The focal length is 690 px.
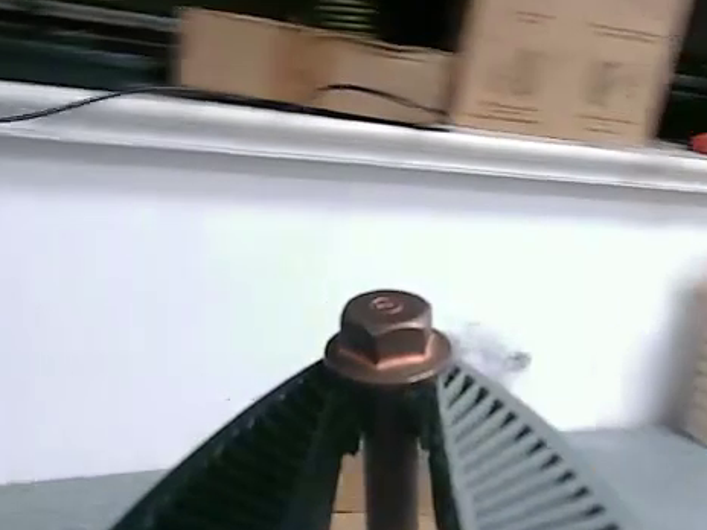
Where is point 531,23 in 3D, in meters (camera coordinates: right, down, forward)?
(0.126, -0.172, 0.481)

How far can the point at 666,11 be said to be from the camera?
1.638 feet

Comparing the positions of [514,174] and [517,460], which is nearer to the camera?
[517,460]

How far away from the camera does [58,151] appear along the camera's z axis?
0.45 m

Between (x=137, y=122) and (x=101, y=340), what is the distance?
14.9 cm

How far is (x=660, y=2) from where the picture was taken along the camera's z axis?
0.49m

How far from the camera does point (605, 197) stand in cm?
57.0

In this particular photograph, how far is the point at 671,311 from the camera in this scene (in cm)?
62.5

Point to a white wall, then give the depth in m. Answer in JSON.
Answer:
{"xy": [142, 285], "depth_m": 0.479}

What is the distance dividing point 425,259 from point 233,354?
16.2cm

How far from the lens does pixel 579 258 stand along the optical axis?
0.58m

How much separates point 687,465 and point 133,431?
0.47m

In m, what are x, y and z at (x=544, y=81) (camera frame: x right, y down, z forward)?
(0.140, -0.134, 0.494)

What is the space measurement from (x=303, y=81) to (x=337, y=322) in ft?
0.59

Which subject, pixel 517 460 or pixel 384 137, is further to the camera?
pixel 384 137

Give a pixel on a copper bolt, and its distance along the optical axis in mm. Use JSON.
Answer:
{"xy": [387, 413], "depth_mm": 118}

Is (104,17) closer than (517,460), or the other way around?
(517,460)

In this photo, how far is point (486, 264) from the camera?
1.822 ft

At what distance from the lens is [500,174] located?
19.95 inches
